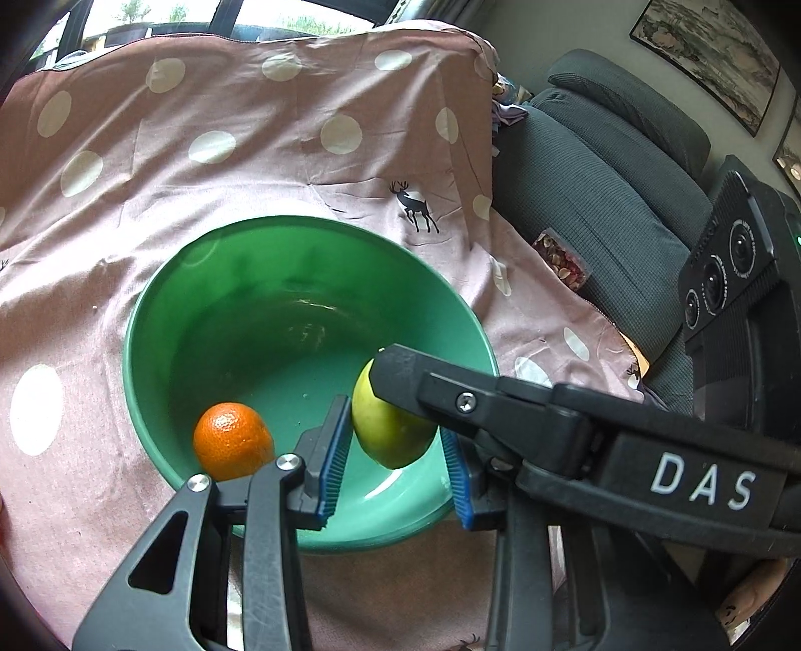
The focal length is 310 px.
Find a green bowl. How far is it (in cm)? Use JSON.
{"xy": [268, 313], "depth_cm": 21.6}
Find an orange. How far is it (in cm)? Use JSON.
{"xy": [232, 439], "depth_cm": 12.3}
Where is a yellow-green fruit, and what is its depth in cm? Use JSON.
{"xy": [396, 437], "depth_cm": 10.0}
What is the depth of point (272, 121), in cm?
34.9
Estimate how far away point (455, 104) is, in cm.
43.4
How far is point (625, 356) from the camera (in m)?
0.46
